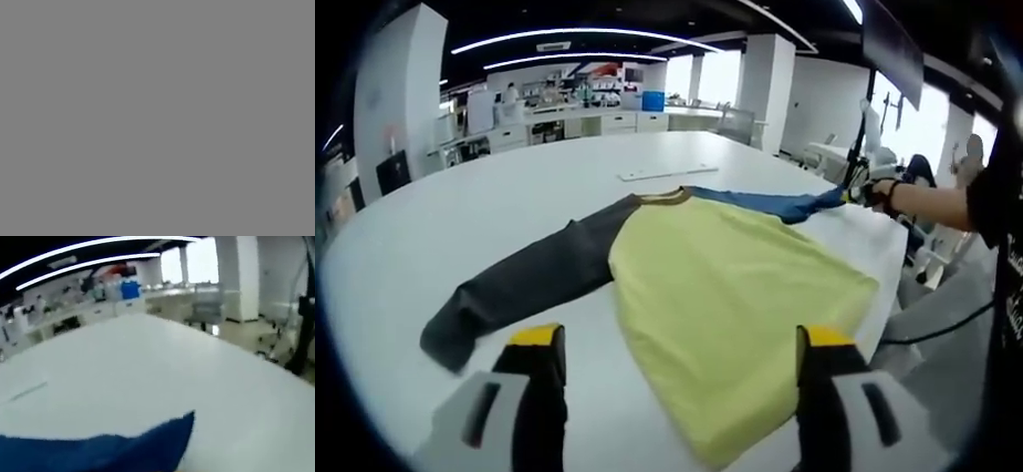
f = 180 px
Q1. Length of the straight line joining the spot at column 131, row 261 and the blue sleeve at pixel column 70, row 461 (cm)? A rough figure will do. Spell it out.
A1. seven hundred twenty-nine centimetres

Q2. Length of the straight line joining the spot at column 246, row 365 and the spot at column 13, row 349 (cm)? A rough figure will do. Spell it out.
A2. two hundred forty-seven centimetres

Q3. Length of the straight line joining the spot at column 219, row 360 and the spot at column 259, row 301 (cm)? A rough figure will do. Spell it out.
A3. four hundred ninety-seven centimetres

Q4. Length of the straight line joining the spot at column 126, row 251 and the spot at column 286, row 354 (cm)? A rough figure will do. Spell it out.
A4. six hundred twenty-eight centimetres

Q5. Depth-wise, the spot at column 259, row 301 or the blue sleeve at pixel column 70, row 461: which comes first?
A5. the blue sleeve at pixel column 70, row 461

